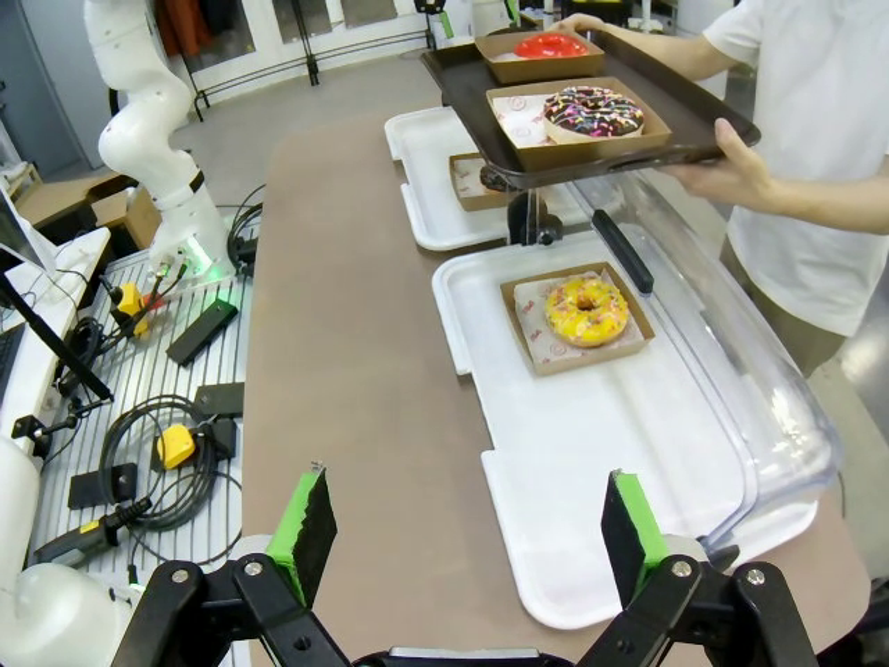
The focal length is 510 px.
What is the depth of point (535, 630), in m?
0.382
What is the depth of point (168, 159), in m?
0.796
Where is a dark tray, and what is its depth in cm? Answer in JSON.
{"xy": [686, 107], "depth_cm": 49.6}
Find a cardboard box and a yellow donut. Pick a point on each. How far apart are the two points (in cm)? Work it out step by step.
Cardboard box: pixel (606, 353), depth ≈ 53.0 cm
Yellow donut: pixel (588, 313), depth ≈ 55.1 cm
Gap in the image plane ≈ 4.7 cm
Depth gap = 55.1 - 53.0 = 2.1 cm
Total distance = sqrt(gap in the image plane^2 + depth gap^2) = sqrt(4.7^2 + 2.1^2) = 5.1 cm
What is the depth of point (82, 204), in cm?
196.7
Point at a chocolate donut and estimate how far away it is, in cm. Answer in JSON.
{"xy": [588, 111], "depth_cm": 44.7}
